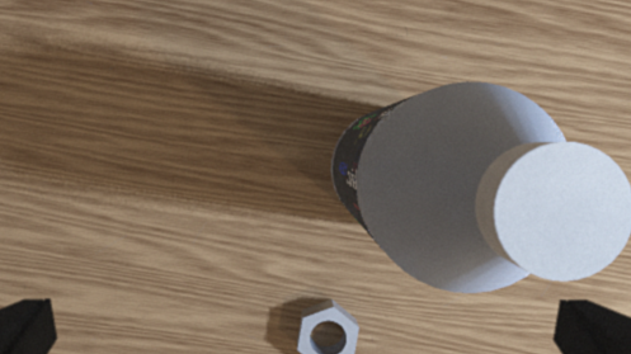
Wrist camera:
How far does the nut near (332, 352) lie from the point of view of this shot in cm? 34.1
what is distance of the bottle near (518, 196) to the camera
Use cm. 12.8
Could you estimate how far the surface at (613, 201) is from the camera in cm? 12.9
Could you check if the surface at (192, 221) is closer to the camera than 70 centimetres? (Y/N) Y
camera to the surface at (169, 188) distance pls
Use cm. 34.2
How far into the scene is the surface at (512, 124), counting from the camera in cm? 16.4
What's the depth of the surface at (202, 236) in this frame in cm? 34.4
